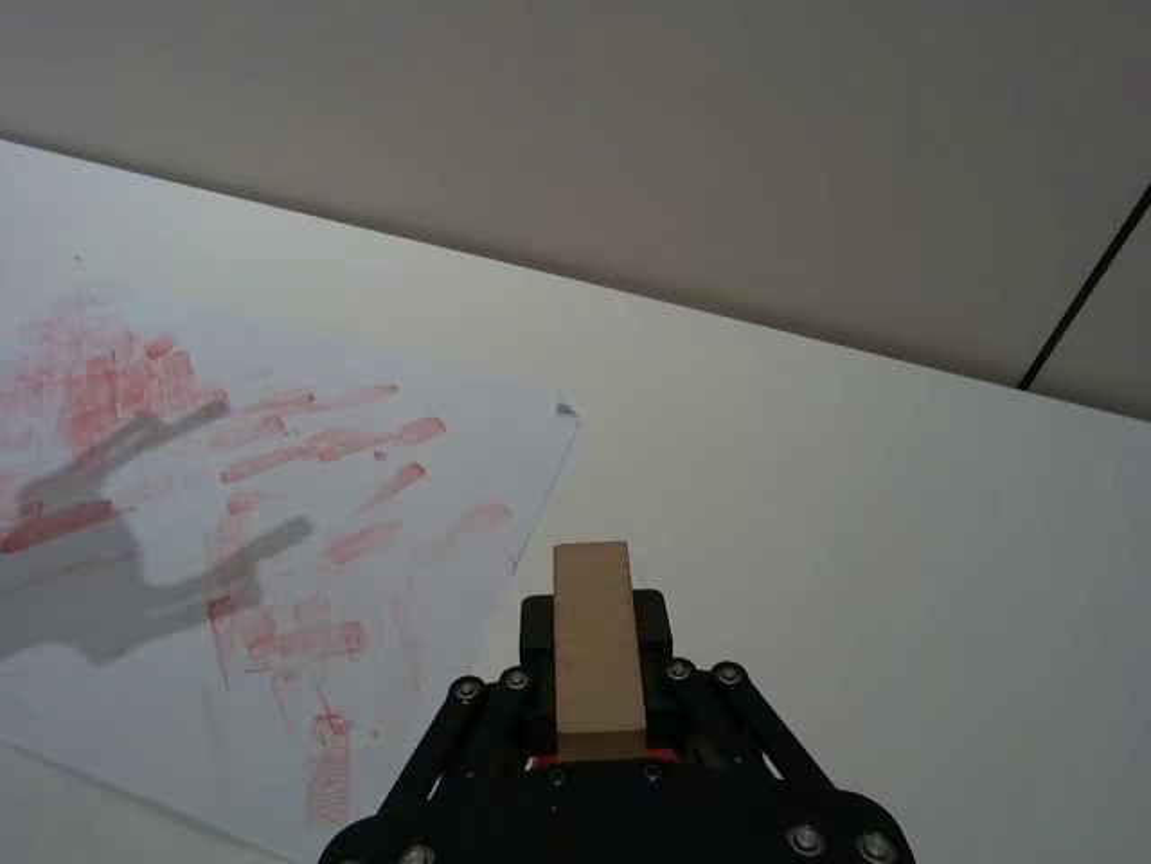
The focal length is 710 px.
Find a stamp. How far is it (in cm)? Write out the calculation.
Position in the image: (594, 621)
Endpoints: (554, 652), (638, 648)
Apparent size = sqrt((638 - 554)^2 + (652 - 648)^2) = 84 px
Actual size: about 1.7 cm
Distance = focal length * actual size / apparent size = 710 * 1.7 / 84 = 14.4 cm
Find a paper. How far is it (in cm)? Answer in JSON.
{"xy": [236, 522], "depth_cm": 28.8}
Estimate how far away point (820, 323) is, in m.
0.378
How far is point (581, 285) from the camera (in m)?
0.399
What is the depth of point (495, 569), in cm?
27.9
